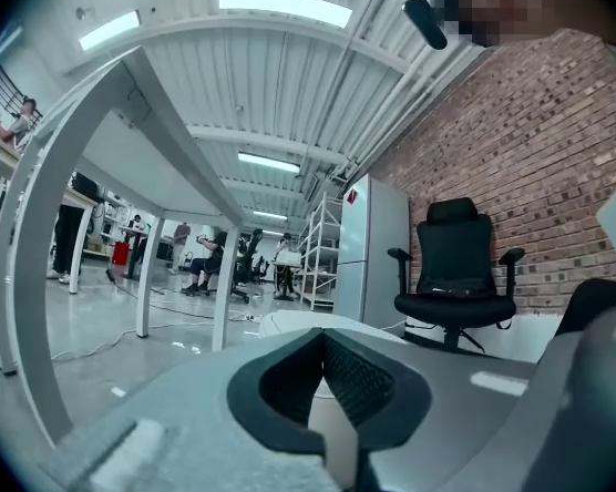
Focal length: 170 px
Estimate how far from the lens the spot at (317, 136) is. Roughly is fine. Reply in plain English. The spot at (317, 136) lies at roughly 260 cm from the camera.
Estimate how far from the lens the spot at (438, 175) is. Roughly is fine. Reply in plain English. The spot at (438, 175) lies at roughly 121 cm from the camera.
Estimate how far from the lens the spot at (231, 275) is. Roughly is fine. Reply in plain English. The spot at (231, 275) lies at roughly 75 cm from the camera.
